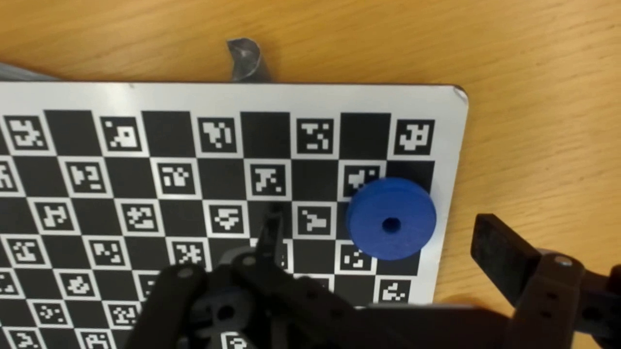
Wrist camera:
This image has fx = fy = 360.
Query: Not the length, the width: how wide is the blue disc? [centimetres]
Result: 3.7 cm
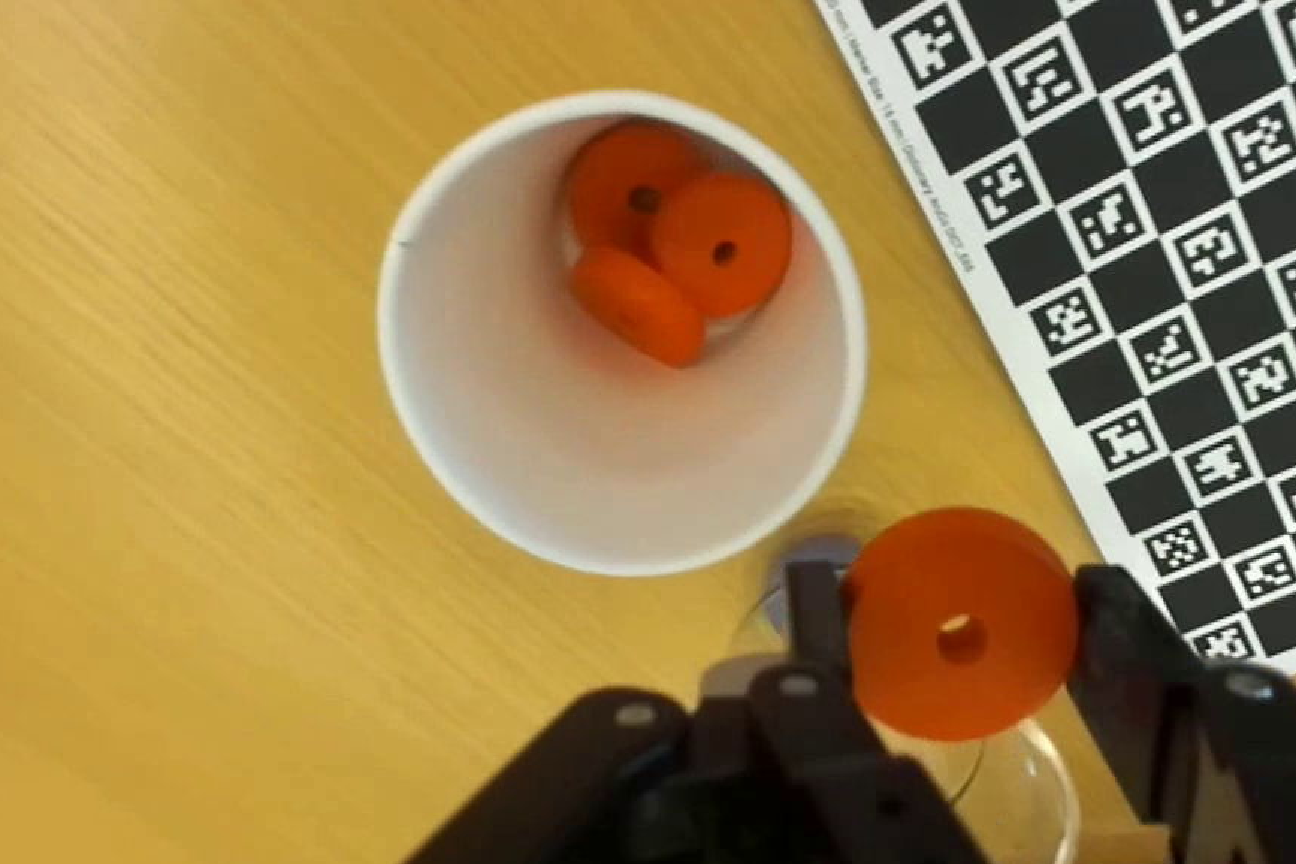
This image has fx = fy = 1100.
Query: Not the length, the width: how wide is the white cup? [centimetres]
Result: 8.7 cm
